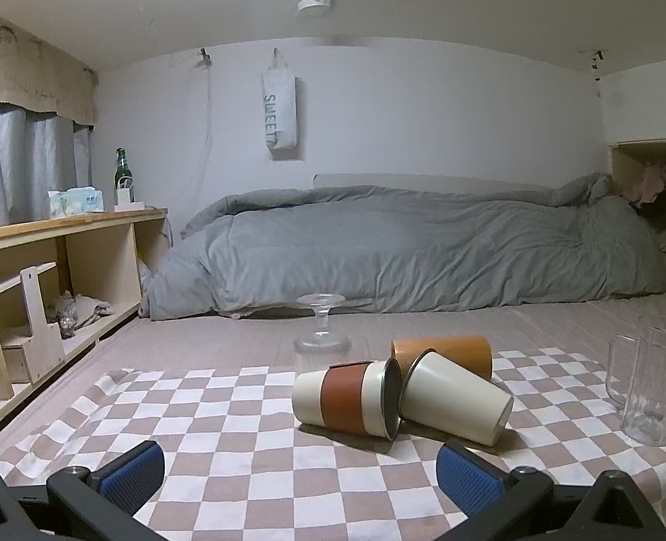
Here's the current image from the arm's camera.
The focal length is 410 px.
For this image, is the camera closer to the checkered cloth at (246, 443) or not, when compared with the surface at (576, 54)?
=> yes
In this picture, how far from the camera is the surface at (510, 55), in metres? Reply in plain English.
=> Roughly 1.50m.
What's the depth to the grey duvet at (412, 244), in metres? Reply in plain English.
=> Close to 1.24m.
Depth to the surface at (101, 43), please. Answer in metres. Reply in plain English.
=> Around 1.14m.
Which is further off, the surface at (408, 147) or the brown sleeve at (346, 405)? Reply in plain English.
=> The surface at (408, 147) lies farther out.
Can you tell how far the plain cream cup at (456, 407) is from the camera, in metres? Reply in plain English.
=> About 0.37m from the camera.
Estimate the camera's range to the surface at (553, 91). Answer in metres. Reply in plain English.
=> That's 1.53m.
